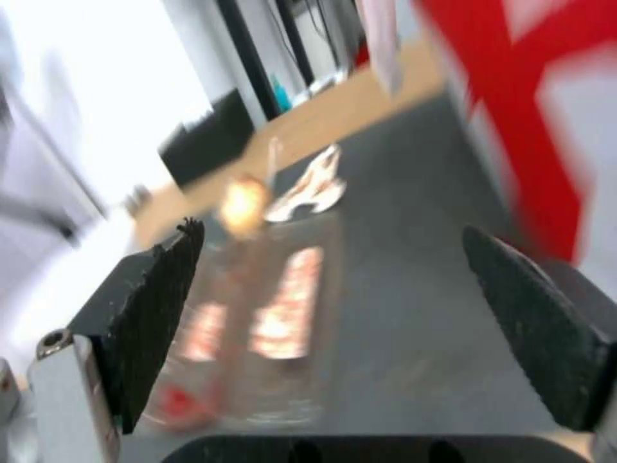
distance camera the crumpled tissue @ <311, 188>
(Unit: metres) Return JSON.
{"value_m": 0.459}

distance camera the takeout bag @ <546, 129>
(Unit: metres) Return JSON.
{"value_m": 0.165}

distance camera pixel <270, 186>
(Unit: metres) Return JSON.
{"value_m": 0.562}

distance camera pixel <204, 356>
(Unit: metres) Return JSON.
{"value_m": 0.368}

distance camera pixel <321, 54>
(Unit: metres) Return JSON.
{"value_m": 1.797}

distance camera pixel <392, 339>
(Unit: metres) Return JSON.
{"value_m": 0.266}

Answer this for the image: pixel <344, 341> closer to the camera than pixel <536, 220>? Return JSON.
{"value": false}

